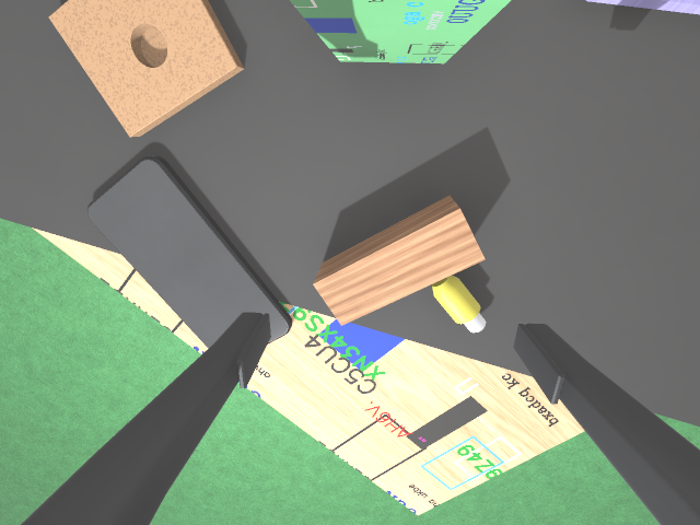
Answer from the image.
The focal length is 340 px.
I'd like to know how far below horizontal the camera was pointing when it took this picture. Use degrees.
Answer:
66
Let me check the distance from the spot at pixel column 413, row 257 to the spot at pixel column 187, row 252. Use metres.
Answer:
0.150
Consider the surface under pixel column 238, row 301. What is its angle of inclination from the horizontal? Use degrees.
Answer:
0
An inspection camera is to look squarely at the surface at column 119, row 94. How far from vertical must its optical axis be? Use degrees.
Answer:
0
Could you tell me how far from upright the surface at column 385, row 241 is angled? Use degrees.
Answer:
1
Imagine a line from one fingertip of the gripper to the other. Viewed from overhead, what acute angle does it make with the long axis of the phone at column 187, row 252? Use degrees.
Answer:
56
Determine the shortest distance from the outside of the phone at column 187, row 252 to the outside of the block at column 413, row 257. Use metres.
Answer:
0.043
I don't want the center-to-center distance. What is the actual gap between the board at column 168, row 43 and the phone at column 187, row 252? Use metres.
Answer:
0.012
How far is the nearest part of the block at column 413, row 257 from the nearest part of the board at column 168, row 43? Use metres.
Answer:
0.119
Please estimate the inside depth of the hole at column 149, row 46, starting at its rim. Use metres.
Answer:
0.008
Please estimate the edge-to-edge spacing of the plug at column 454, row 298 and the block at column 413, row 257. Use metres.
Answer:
0.010
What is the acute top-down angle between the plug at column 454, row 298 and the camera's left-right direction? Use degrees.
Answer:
50
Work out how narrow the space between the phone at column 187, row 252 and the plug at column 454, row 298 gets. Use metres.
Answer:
0.102
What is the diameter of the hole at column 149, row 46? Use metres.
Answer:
0.020
